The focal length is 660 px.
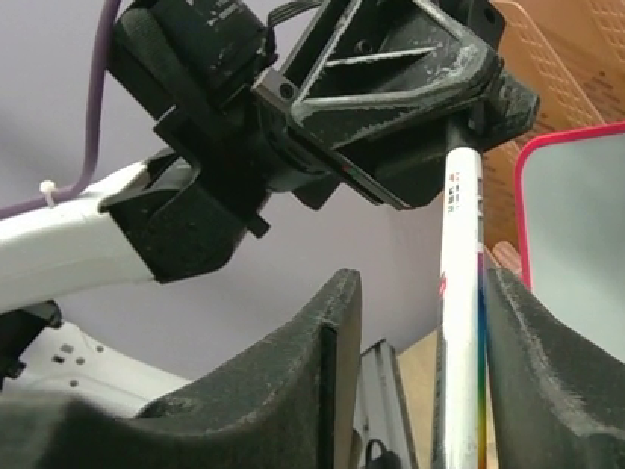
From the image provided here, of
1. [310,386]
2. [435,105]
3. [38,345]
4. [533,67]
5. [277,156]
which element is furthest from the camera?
[533,67]

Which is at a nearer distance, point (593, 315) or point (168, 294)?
point (593, 315)

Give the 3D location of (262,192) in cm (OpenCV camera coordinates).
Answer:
(-2.5, -2.2, 36.0)

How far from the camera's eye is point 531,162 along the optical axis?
0.360m

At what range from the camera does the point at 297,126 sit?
23.7 cm

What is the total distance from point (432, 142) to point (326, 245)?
1.865 ft

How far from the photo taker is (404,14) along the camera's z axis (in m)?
0.246

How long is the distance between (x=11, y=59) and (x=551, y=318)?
2.278 feet

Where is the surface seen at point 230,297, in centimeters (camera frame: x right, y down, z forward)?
(-9.2, 7.3, 80.4)

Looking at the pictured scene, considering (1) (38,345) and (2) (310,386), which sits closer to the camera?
(2) (310,386)

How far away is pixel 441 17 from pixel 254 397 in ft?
0.542

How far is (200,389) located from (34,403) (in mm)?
49

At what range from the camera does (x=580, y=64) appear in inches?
25.19

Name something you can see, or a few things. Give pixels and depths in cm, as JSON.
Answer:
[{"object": "marker", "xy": [460, 294], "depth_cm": 14.3}]

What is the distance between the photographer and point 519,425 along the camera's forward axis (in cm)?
8.2

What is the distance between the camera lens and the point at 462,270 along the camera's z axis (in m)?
0.147

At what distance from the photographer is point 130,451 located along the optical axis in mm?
42

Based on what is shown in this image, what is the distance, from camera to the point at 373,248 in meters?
0.779
